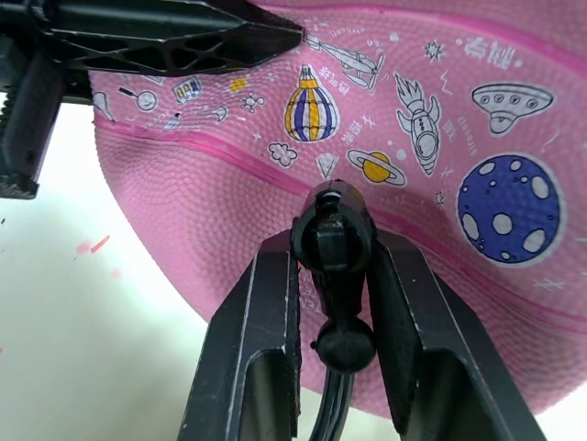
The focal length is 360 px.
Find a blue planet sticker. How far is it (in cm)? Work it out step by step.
Pixel: (510, 206)
Edges: (480, 164), (540, 254)
Span in pixels = sqrt((540 - 480)^2 + (254 - 164)^2) = 108 px
Actual span: about 2.6 cm
Distance = focal length * actual span / span in pixels = 360 * 2.6 / 108 = 8.7 cm
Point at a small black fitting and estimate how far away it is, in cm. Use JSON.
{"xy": [333, 240], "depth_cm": 8.2}
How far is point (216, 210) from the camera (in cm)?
12.0
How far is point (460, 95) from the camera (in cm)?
9.1
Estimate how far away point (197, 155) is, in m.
0.121
